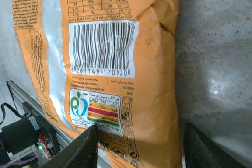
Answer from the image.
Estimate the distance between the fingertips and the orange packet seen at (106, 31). roughly 0.058 m
